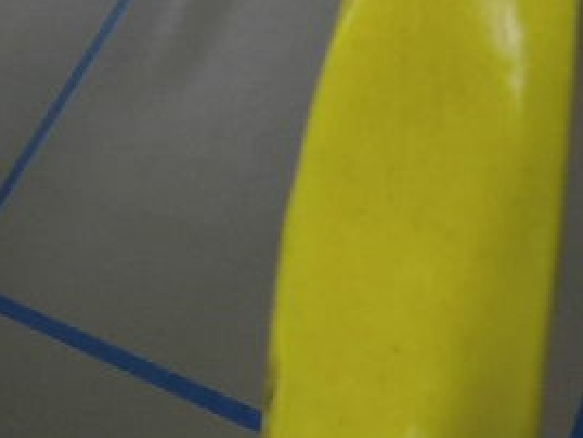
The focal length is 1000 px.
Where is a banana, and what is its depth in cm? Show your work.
Location: (425, 207)
Opposite edges: (285, 223), (554, 254)
Size in the image = √((554 - 285)² + (254 - 223)²) = 271 px
Real size ≈ 3.7 cm
Depth = focal length × real size / size in the image = 1000 × 3.7 / 271 = 13.7 cm
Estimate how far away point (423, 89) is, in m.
0.137
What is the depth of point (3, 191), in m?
0.672
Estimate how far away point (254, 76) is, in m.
0.625
